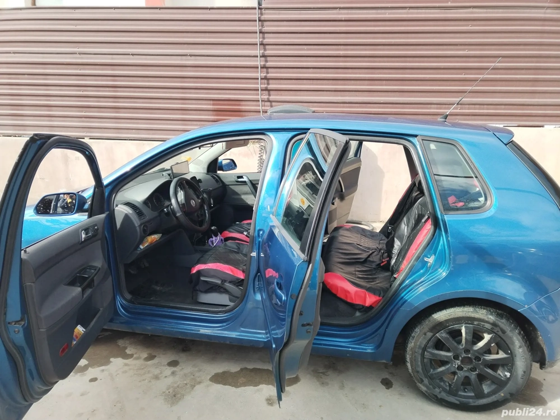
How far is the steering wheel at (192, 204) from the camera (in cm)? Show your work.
Opposite edges: (186, 177), (193, 232)
True span: about 35.5 cm
Apparent span = sqrt((193 - 186)^2 + (232 - 177)^2) = 55 px
Focal length: about 420 px
Depth = focal length * true span / apparent span = 420 * 35.5 / 55 = 271.1 cm
